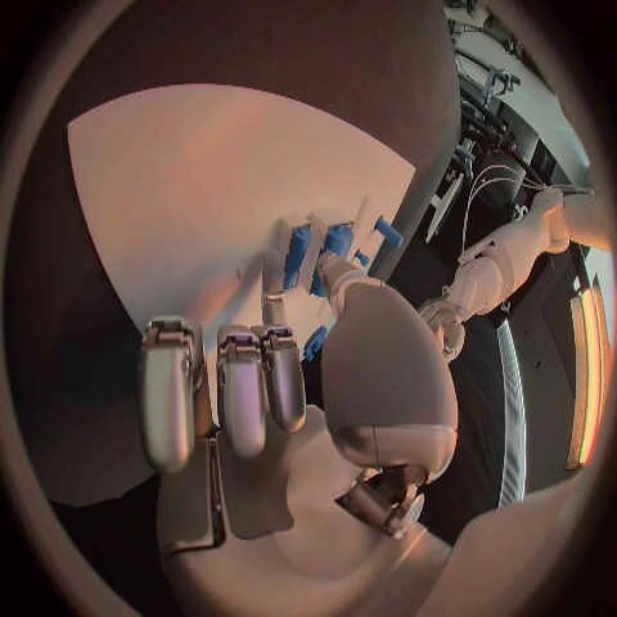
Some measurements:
<question>Would you say point (379, 180) sits under 9.9 inches away from the camera? Return JSON.</question>
<answer>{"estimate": true}</answer>
<question>For point (369, 210) and point (413, 269), whose distance to the camera is larger? Return JSON.</question>
<answer>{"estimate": "point (413, 269)"}</answer>
<question>Which is further into the scene, point (250, 203) or point (341, 238)? Return JSON.</question>
<answer>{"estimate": "point (341, 238)"}</answer>
<question>What's the distance to point (284, 162) from the camera position in inches? Return JSON.</question>
<answer>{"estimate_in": 4}</answer>
<question>Estimate depth: point (185, 147). (in inches) Return JSON.</question>
<answer>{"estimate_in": 2}</answer>
<question>Could you work out the distance between point (379, 180) and point (250, 203) in inches? Return JSON.</question>
<answer>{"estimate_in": 7}</answer>
